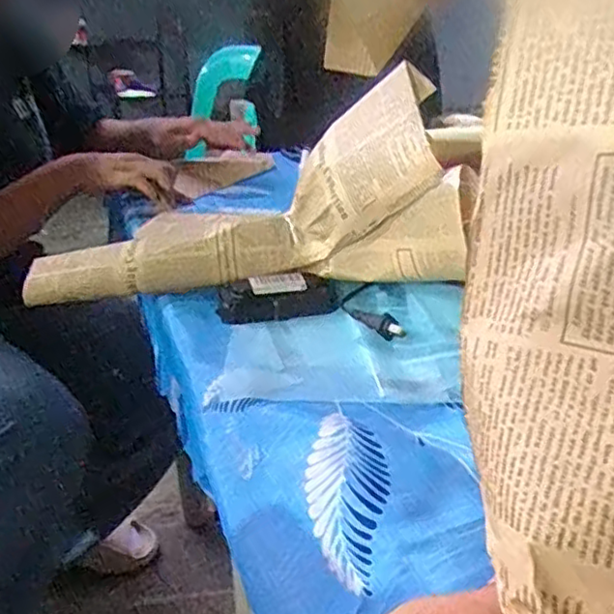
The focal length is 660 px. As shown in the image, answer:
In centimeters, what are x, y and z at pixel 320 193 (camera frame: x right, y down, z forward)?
(1.2, -9.9, 57.9)

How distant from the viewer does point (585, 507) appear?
16.2cm

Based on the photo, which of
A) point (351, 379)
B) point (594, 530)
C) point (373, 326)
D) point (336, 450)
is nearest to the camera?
point (594, 530)

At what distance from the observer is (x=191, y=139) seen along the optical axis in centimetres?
96.4

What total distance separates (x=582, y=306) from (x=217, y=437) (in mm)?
367

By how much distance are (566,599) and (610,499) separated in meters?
0.029

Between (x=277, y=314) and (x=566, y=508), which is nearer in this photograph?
(x=566, y=508)

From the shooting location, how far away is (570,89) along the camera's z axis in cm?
17.8

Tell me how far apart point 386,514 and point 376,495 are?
17mm

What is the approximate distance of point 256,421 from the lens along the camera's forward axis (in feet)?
1.586

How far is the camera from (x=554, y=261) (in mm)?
178

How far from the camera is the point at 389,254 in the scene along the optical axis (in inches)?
22.81

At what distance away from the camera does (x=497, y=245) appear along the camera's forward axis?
0.193 m

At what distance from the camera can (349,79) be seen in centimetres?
98.4

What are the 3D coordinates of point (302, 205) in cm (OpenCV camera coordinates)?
(-0.4, -9.2, 60.1)

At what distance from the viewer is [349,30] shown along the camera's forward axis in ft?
3.019

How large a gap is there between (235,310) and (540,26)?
43.9 centimetres

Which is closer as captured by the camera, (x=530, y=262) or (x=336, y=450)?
(x=530, y=262)

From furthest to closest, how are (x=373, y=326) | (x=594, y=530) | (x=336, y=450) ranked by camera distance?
(x=373, y=326), (x=336, y=450), (x=594, y=530)

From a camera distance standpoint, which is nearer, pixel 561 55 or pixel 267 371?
pixel 561 55

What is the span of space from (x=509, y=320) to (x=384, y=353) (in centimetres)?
34.3

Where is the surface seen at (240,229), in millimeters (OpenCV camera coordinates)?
(-63, -73, 625)
